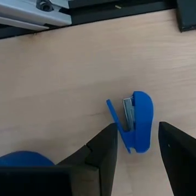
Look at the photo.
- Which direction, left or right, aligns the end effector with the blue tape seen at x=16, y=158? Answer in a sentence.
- The lateral correction needed for the blue tape seen at x=16, y=158 is to the left.
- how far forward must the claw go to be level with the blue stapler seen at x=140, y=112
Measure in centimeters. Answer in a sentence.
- The remaining forward travel before the fingers are even with the blue stapler seen at x=140, y=112 is 0.9 cm.
